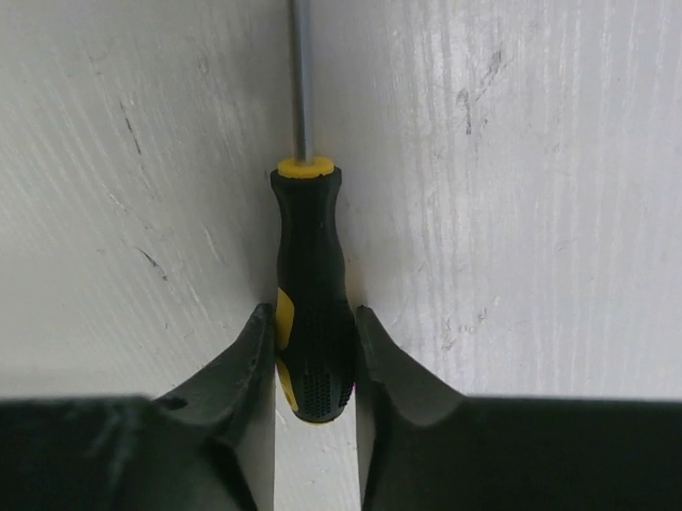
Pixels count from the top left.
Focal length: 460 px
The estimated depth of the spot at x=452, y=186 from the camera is 12.8 centimetres.
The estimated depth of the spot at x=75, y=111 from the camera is 11.5 centimetres.
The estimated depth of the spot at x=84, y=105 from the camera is 11.5 centimetres.
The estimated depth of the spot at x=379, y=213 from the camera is 13.2 centimetres.
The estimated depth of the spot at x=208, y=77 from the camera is 11.2 centimetres.
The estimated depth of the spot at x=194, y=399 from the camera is 7.4 centimetres.
